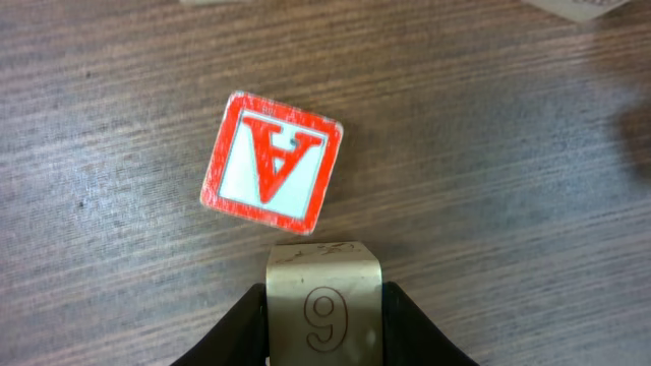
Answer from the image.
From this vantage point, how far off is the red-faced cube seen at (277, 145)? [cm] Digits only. 8.2
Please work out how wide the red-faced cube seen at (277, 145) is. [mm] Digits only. 29
